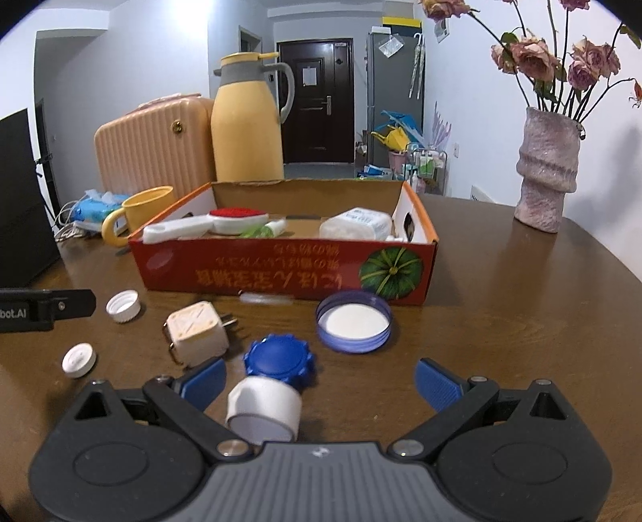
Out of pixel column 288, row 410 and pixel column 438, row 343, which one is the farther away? Pixel column 438, row 343.
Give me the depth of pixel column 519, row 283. Approx. 321 mm.
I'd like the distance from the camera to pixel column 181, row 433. Approx. 61 mm.
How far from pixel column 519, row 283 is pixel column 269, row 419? Approx. 338 mm.
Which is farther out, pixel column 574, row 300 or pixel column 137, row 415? Pixel column 574, row 300.
